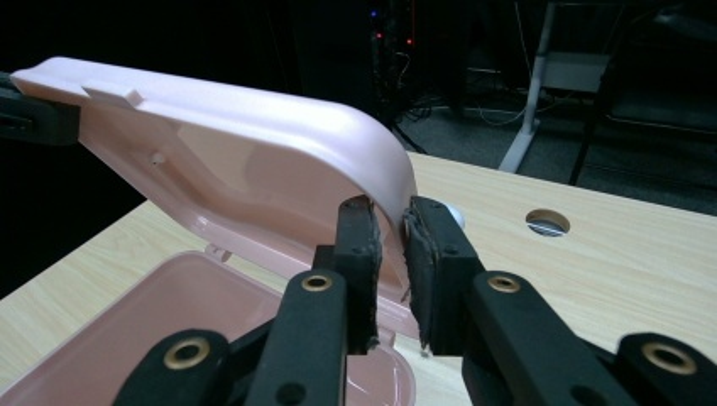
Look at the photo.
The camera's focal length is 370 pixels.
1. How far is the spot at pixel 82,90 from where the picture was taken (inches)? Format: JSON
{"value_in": 6.0}
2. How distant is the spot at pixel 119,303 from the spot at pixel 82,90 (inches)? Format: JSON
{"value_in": 6.8}
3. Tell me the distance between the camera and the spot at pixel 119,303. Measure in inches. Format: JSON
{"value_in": 10.4}
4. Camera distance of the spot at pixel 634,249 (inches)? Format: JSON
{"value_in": 15.8}
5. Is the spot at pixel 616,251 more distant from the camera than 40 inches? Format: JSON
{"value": false}
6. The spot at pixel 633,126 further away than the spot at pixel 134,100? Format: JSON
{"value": true}
